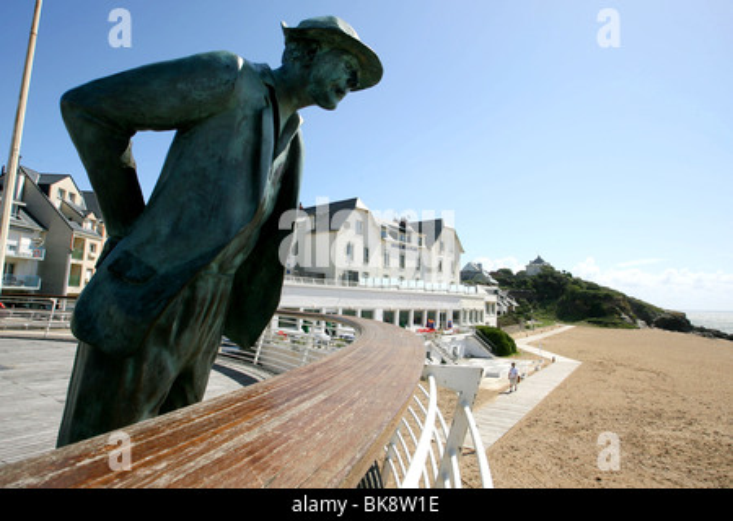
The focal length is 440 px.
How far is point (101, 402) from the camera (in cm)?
114.6
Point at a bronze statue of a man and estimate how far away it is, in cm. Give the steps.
Position in the image: (191, 215)
Edges: (90, 437), (285, 26)
Size in the image = sqrt((285 - 90)^2 + (437 - 26)^2) = 455 px
True size: about 125.1 cm
Depth = focal length * true size / size in the image = 440 * 125.1 / 455 = 121.0 cm
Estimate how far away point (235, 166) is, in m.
1.210
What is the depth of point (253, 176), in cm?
123.0
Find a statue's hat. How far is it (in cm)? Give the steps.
Position in the image: (339, 41)
Edges: (282, 23), (381, 72)
Size in the image = sqrt((381 - 282)^2 + (72 - 23)^2) = 110 px
True size: about 33.4 cm
Depth = focal length * true size / size in the image = 440 * 33.4 / 110 = 133.6 cm
